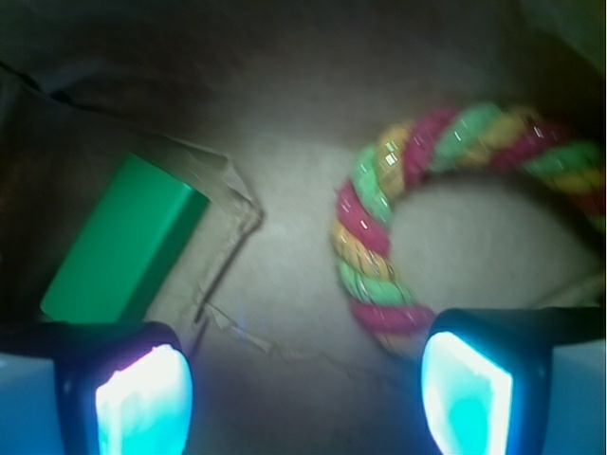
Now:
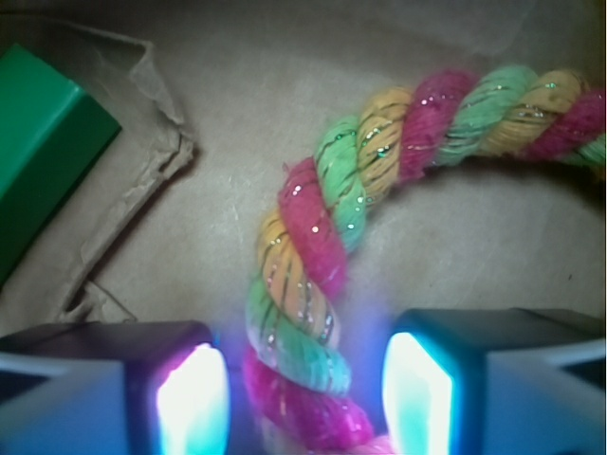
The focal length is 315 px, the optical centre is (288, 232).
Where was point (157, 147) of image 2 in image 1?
[236, 213]
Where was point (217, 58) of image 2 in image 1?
[266, 148]
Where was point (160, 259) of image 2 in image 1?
[247, 284]
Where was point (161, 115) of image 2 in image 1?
[237, 193]
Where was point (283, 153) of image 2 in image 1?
[317, 209]
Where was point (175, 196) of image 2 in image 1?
[252, 243]
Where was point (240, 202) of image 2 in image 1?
[293, 243]
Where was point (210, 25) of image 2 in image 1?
[259, 126]
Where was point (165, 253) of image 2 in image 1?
[250, 280]
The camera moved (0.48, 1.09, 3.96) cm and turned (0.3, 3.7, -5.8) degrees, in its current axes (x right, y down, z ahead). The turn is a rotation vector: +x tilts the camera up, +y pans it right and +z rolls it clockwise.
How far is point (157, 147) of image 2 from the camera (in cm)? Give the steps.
Same point in image 1: (236, 213)
Lens distortion: small
Corrected for the turn = (236, 213) rotated by (-0.3, -3.7, 5.8) degrees = (217, 208)
Parallax in y = 208 - 147 = 61 px
Pixels from centre = 208 - 232 = -24 px
Depth = (focal length * move down - pixels from centre * move ahead) / parallax = (315 * 1.09 - (-24) * 3.96) / 61 = (343.35 - (-95.04)) / 61 = 438.39 / 61 = 7.2 cm
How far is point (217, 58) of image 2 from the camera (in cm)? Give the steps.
Same point in image 1: (266, 148)
Lens distortion: small
Corrected for the turn = (266, 148) rotated by (-0.3, -3.7, 5.8) degrees = (254, 146)
Parallax in y = 146 - 58 = 88 px
Pixels from centre = 146 - 232 = -86 px
Depth = (focal length * move down - pixels from centre * move ahead) / parallax = (315 * 1.09 - (-86) * 3.96) / 88 = (343.35 - (-340.56)) / 88 = 683.91 / 88 = 7.8 cm
